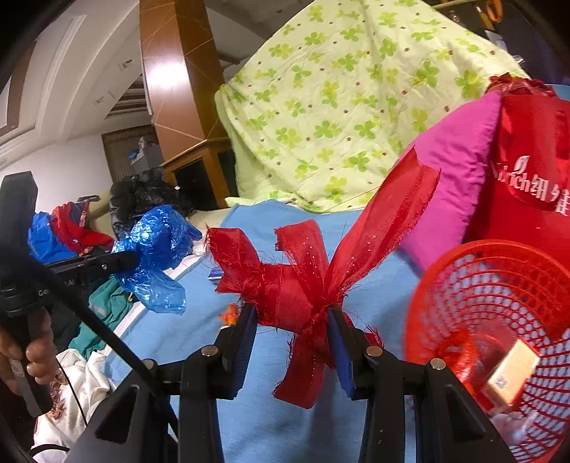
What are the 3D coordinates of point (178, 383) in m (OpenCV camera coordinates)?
(-0.039, 0.053, 0.058)

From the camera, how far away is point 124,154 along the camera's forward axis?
347.7 centimetres

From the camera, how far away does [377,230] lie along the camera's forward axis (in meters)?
0.110

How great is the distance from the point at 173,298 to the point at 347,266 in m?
0.161

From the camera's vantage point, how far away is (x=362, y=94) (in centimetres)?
85.1

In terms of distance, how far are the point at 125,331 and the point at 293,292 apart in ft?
1.891

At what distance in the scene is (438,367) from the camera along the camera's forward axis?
56 millimetres

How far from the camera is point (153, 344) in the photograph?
36.8cm

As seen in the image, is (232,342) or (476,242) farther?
(476,242)

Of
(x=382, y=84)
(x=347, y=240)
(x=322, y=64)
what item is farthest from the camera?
(x=322, y=64)

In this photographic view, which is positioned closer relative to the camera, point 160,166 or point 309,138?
point 309,138

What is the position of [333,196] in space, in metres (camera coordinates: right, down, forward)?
(0.206, -0.152, 0.920)

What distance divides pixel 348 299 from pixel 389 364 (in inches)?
12.10

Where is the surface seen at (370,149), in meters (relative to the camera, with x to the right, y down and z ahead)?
(0.381, -0.376, 0.897)

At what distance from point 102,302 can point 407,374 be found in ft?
2.481

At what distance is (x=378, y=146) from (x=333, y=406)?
38.53 inches

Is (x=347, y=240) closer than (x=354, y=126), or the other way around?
(x=347, y=240)

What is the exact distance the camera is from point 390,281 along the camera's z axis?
0.361 m

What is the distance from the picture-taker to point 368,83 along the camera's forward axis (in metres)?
0.809

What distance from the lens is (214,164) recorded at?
1099 millimetres

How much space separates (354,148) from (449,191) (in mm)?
718

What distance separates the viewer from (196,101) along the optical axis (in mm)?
979

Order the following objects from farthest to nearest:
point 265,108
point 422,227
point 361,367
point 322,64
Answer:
point 265,108, point 322,64, point 422,227, point 361,367
